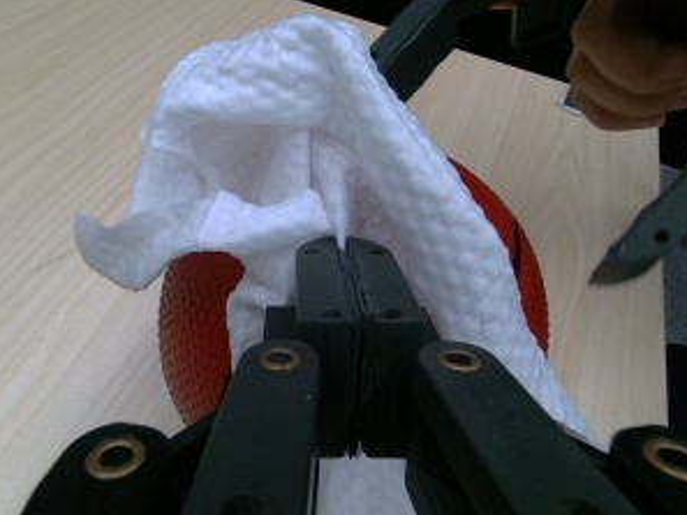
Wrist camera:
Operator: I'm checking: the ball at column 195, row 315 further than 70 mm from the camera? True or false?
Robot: True.
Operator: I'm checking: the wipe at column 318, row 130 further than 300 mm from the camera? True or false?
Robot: False.
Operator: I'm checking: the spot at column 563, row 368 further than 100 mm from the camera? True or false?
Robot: True.
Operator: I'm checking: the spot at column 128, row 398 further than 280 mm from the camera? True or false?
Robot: False.
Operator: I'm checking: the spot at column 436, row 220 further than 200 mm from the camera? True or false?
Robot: False.
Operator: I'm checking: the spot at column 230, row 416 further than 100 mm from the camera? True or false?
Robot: False.
